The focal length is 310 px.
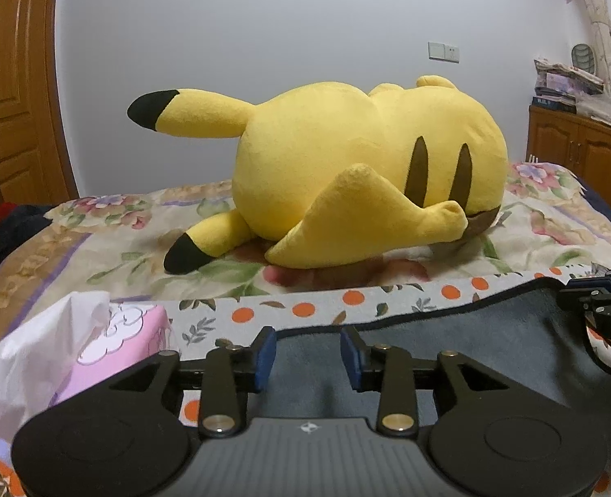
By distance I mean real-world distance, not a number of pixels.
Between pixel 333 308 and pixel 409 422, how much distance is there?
0.216 m

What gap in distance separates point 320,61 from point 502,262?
1194 mm

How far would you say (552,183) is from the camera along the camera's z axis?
0.598m

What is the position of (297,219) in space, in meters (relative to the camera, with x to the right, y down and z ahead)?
(-0.009, -0.031, 0.330)

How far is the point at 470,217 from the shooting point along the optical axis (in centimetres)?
34.5

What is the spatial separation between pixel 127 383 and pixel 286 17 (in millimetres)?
1456

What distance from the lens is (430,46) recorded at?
112.8cm

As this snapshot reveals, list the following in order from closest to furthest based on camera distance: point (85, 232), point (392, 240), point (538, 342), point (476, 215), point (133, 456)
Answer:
1. point (133, 456)
2. point (538, 342)
3. point (392, 240)
4. point (476, 215)
5. point (85, 232)

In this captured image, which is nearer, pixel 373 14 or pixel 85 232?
pixel 85 232

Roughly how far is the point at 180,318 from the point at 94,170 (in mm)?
1535

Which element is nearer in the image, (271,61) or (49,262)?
(49,262)

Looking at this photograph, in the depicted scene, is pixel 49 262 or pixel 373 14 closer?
pixel 49 262

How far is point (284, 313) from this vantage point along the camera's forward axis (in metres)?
0.271

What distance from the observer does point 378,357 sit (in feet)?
0.323

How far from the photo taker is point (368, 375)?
0.094 metres

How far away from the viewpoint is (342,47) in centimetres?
114.2

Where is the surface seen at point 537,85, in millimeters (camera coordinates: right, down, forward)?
(1296, -946, 1147)

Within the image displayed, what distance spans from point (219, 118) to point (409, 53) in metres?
1.267

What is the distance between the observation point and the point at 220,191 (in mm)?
637

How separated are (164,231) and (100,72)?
1293 millimetres

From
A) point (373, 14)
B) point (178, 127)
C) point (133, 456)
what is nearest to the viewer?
point (133, 456)

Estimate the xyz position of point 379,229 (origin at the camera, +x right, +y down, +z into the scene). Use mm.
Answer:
(70, -18, 282)

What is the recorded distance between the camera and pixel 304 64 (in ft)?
3.860
